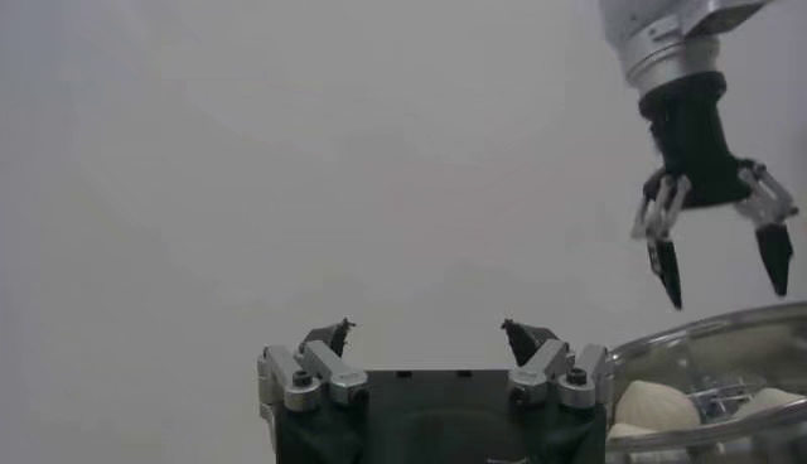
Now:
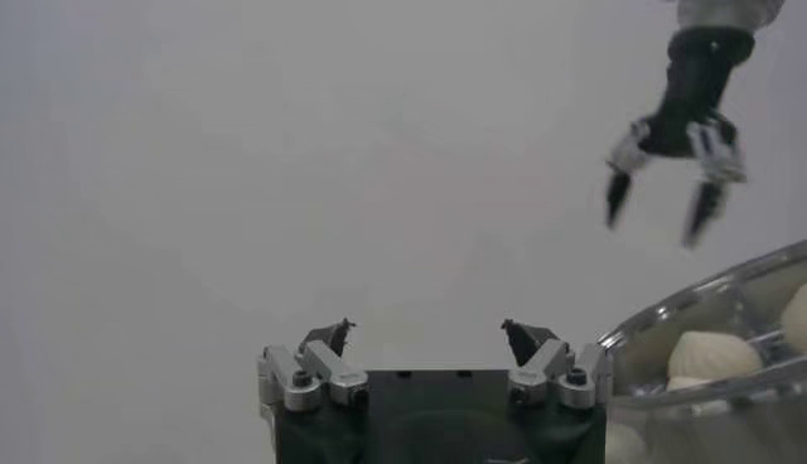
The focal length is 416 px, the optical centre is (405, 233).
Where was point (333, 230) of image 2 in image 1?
[314, 237]
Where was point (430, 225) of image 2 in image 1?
[409, 244]
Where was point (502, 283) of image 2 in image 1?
[471, 309]
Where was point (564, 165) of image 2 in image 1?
[543, 204]
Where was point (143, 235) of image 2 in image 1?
[121, 217]
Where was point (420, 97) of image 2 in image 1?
[415, 120]
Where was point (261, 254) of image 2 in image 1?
[239, 251]
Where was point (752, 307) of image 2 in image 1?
[695, 364]
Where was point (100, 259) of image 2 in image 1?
[73, 235]
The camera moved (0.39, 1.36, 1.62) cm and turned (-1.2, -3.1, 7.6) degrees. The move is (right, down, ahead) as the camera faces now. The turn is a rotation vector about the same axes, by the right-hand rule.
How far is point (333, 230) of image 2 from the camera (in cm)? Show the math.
Match in image 1: (314, 237)
Lens distortion: small
Without the rotation = (314, 237) rotated by (1.2, 3.1, -7.6) degrees = (338, 239)
Shift in y = 239 − 230 = 9 px, too small to triangulate
Depth ≈ 63.0 cm
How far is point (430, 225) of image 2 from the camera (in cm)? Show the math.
Match in image 1: (409, 244)
Lens distortion: small
Without the rotation = (409, 244) rotated by (1.2, 3.1, -7.6) degrees = (432, 233)
Shift in y = 233 − 225 = 8 px, too small to triangulate
Depth ≈ 64.2 cm
